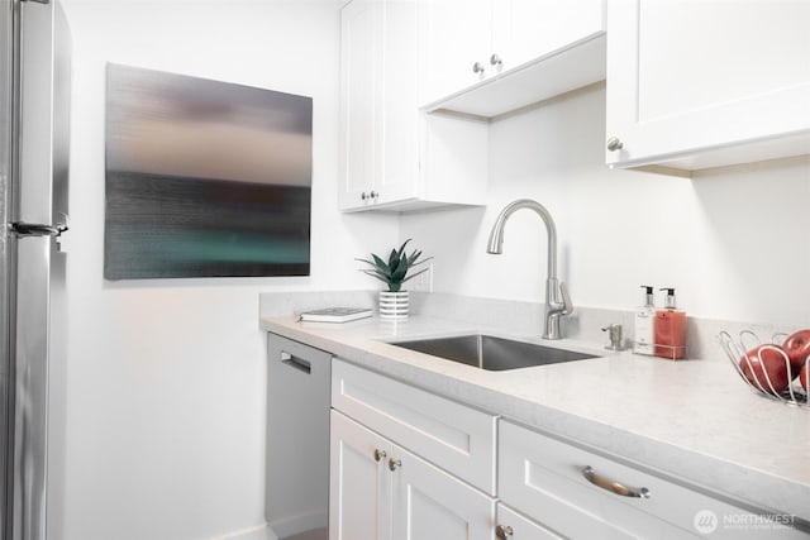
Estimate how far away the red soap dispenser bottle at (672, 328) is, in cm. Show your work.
Opposite edges: (670, 287), (670, 359)
Actual size ≈ 18.6 cm
Size in the image = 359 - 287 = 72 px
Focal length ≈ 520 px
Depth = focal length × actual size / size in the image = 520 × 18.6 / 72 = 134.3 cm
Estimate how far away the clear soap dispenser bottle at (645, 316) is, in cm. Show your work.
Opposite edges: (645, 285), (643, 354)
Actual size ≈ 18.6 cm
Size in the image = √((645 - 643)² + (354 - 285)²) = 69 px
Depth = focal length × actual size / size in the image = 520 × 18.6 / 69 = 140.2 cm
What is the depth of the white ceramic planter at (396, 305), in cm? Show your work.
Opposite edges: (378, 305), (409, 305)
Actual size ≈ 13.6 cm
Size in the image = 409 - 378 = 31 px
Depth = focal length × actual size / size in the image = 520 × 13.6 / 31 = 228.1 cm
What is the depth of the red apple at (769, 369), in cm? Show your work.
Opposite edges: (739, 369), (791, 369)
Actual size ≈ 9.6 cm
Size in the image = 791 - 739 = 52 px
Depth = focal length × actual size / size in the image = 520 × 9.6 / 52 = 96.0 cm
